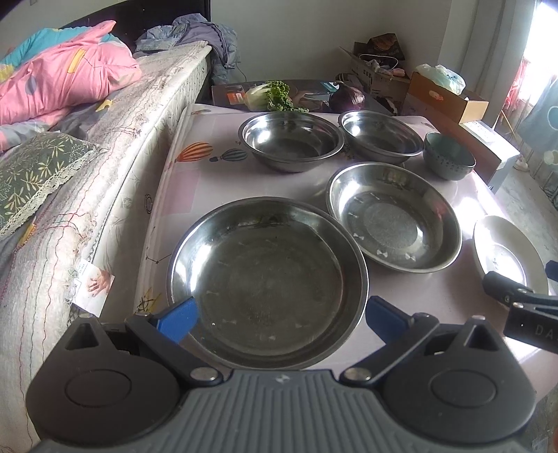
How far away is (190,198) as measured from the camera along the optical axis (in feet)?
1.15

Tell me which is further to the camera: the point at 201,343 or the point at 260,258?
the point at 260,258

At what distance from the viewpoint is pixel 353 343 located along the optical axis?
0.23m

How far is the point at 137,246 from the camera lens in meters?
0.43

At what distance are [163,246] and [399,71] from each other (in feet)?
5.49

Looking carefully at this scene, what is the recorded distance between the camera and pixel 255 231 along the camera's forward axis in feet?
0.97

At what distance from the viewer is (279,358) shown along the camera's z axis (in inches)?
8.14

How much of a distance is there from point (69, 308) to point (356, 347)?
32.4cm

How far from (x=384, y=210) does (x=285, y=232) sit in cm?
14.8

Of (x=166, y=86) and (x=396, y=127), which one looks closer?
(x=396, y=127)

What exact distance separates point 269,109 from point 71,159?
46.4 centimetres

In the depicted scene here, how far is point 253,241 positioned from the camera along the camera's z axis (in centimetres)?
29.3

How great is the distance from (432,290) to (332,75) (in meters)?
1.91

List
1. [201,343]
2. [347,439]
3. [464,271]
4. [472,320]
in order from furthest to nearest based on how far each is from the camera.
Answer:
[464,271]
[201,343]
[472,320]
[347,439]

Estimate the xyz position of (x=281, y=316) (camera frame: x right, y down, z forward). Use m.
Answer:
(0.000, 0.078, 0.246)

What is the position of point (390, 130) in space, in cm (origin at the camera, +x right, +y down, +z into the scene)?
(21.6, -21.1, 45.2)

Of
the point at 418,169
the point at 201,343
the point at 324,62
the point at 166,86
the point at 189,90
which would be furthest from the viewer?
the point at 324,62

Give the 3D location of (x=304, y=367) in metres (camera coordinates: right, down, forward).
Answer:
(0.019, 0.105, 0.191)

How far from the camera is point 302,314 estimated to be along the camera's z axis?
9.68 inches

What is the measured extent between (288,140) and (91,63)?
613mm

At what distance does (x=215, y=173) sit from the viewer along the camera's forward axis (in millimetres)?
382

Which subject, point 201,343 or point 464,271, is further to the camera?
point 464,271

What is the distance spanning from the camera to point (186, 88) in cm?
82.9
